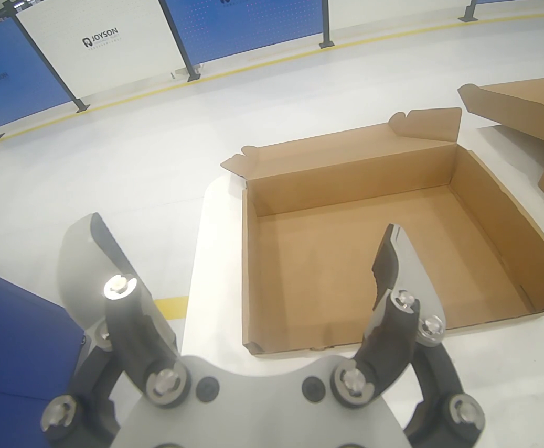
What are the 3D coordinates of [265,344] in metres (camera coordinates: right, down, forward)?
(-0.008, 0.139, 0.290)

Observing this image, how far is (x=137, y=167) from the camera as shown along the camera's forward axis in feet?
6.518

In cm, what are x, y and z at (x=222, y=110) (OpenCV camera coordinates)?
(-45.5, -105.1, 226.6)

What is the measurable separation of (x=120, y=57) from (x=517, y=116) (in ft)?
11.961

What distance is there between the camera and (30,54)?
254.9 cm

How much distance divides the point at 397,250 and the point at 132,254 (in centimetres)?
161.5

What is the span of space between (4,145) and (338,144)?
15.040ft

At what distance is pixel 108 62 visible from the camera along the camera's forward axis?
2744 millimetres

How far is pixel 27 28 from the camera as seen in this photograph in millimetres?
2333

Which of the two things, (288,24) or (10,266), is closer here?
(10,266)

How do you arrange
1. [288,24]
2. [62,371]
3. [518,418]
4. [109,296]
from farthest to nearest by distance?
[288,24], [62,371], [518,418], [109,296]

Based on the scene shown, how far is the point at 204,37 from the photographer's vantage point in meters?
2.598

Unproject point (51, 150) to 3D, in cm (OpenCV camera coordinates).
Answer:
(-243.5, -81.0, 257.7)

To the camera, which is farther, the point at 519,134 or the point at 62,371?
the point at 62,371

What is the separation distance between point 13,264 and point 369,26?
3.865 m

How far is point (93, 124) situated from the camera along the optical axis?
8.917 ft

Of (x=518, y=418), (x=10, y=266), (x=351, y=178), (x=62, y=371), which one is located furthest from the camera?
(x=10, y=266)

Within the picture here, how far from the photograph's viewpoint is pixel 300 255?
0.365m

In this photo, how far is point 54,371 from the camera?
3.106 ft

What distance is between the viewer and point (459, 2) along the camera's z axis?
92.98 inches

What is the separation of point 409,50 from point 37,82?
428.2 centimetres

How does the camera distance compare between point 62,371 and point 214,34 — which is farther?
point 214,34

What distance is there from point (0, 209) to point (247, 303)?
3.024m
